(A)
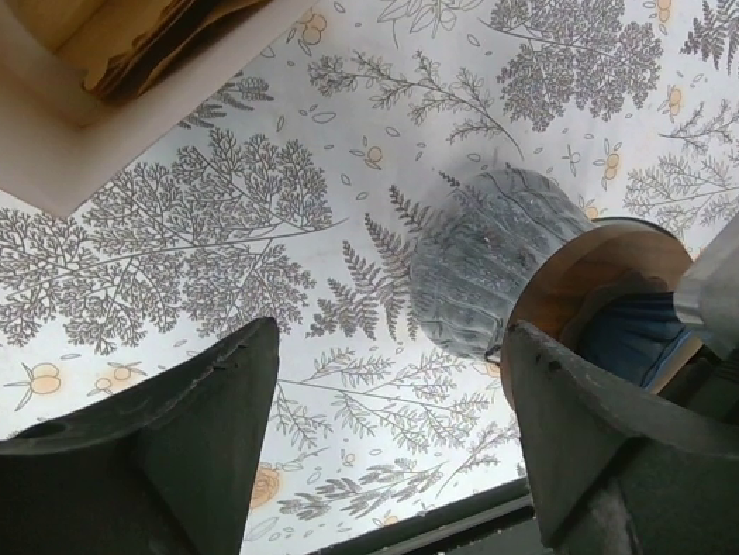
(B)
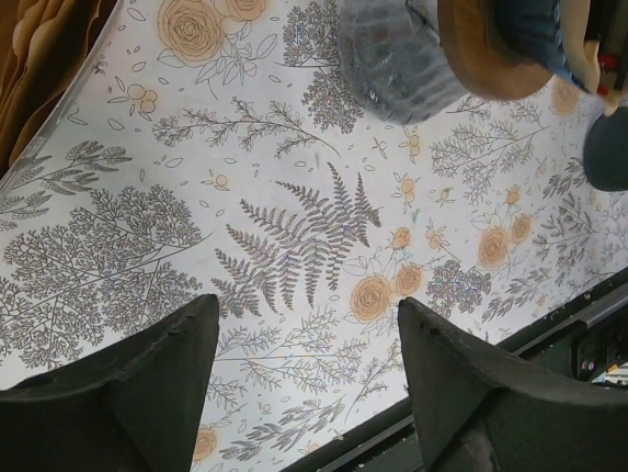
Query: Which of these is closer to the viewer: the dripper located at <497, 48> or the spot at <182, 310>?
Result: The spot at <182, 310> is closer.
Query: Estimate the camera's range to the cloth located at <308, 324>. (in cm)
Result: The depth is 33.5 centimetres.
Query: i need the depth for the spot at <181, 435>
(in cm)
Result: It's roughly 10.6 centimetres from the lens.
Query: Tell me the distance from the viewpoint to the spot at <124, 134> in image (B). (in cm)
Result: Maybe 25.2 centimetres.
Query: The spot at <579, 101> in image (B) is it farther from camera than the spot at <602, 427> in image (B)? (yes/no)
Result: Yes.
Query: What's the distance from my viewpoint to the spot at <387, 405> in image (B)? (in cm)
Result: It's 39.1 centimetres away.
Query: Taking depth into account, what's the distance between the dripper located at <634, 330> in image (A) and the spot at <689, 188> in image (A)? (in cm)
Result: It comes to 23.3 centimetres.
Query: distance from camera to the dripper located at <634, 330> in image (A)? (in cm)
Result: It's 19.5 centimetres away.
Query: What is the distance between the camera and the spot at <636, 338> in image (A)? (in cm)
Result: I'd estimate 19.1 centimetres.
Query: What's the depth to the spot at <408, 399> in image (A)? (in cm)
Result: 33.3 centimetres from the camera.
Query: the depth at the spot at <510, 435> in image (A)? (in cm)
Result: Roughly 38.3 centimetres from the viewpoint.
